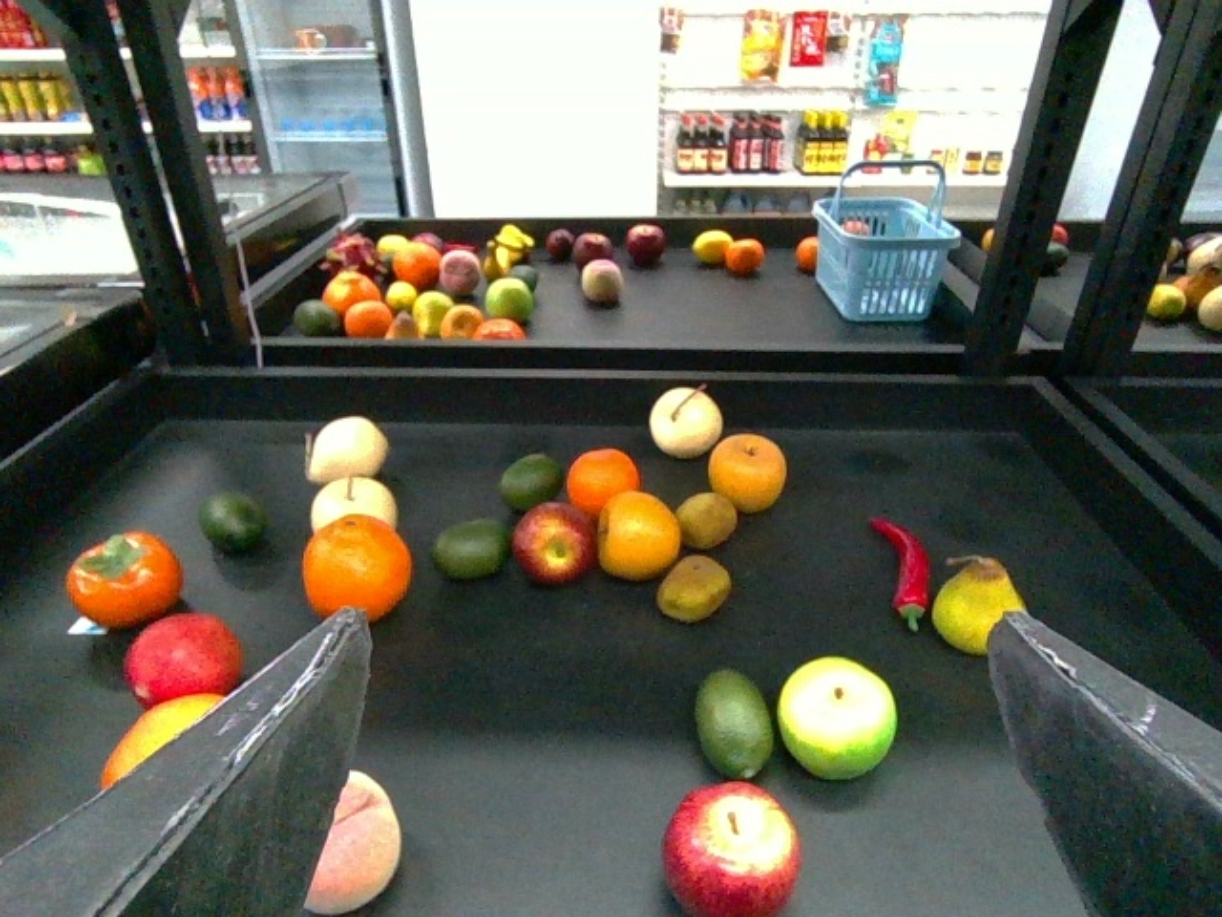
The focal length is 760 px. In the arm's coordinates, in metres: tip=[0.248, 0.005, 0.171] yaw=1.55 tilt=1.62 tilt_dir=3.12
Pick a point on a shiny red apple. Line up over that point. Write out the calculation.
Shiny red apple: at (732, 849)
Where the gripper would land: below the image
Gap right in the image ≈ 0.053 m
Gap up in the image ≈ 0.218 m
Image right, in the arm's axes = (cos(yaw), sin(yaw)) = (cos(1.55), sin(1.55)) = (0.021, 1.000)
Image up, in the arm's axes = (-sin(yaw), cos(yaw)) = (-1.000, 0.021)
Move = gap right × image right + gap up × image up = 0.053 × (0.021, 1.000) + 0.218 × (-1.000, 0.021) = (-0.217, 0.058) m
Goal = tip + move = (0.248, 0.005) + (-0.217, 0.058) = (0.031, 0.063) m
Length of the move = √((-0.217)² + 0.058²) = 0.225 m
Lined up already (within 0.02 m)? 0.225 ≥ 0.02, so no
